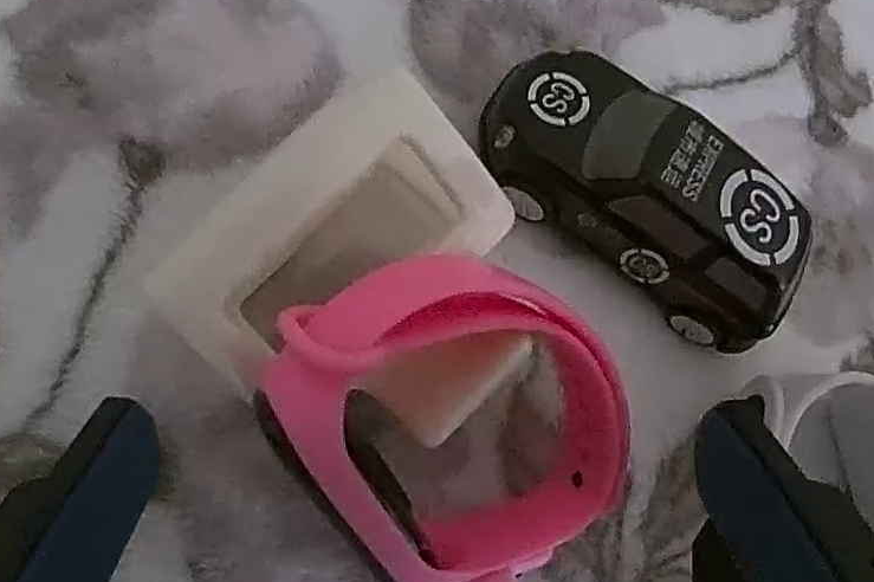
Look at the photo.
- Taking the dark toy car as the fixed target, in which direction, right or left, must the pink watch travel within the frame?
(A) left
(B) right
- (B)
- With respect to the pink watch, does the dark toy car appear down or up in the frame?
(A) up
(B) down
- (A)
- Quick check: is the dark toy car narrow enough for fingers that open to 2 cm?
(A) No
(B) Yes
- (A)
